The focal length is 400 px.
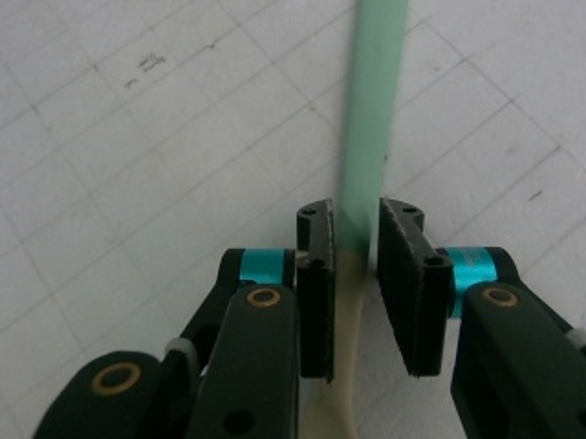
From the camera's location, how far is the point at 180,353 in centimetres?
6.2

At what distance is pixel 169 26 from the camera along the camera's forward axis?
0.138 metres

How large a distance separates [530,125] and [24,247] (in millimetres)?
155

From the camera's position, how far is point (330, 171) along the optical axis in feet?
0.386

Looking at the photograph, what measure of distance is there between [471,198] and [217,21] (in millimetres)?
101

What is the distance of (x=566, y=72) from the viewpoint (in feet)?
0.384

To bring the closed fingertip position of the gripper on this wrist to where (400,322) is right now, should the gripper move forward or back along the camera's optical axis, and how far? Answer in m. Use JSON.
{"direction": "back", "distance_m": 0.032}

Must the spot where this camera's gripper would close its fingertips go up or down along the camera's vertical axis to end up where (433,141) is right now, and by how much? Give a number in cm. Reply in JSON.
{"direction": "up", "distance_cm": 3.0}

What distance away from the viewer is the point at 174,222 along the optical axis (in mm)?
119

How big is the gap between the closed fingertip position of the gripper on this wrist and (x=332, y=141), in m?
0.031

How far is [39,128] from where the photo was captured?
0.436 feet

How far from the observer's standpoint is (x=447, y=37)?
0.409 ft

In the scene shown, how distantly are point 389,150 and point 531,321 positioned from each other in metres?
0.070

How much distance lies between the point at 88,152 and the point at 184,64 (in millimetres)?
42

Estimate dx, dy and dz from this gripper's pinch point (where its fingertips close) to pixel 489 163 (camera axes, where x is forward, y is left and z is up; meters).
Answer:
(0.001, -0.042, 0.023)

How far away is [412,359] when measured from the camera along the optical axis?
0.073m

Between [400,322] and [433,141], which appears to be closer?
[400,322]

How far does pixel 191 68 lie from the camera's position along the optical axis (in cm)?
13.2

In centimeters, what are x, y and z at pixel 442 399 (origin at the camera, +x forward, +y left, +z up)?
(9.9, -3.8, -4.6)

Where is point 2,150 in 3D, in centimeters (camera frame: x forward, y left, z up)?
(13.2, 9.3, 2.2)

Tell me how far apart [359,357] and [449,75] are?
0.291 feet

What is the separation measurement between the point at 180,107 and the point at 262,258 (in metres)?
0.074

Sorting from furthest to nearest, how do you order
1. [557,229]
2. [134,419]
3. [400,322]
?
[557,229] → [400,322] → [134,419]

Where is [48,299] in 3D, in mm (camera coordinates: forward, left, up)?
(117, 70, -23)

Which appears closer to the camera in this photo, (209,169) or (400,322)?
(400,322)

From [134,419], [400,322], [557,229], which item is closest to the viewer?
[134,419]

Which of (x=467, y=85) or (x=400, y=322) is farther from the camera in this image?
(x=467, y=85)
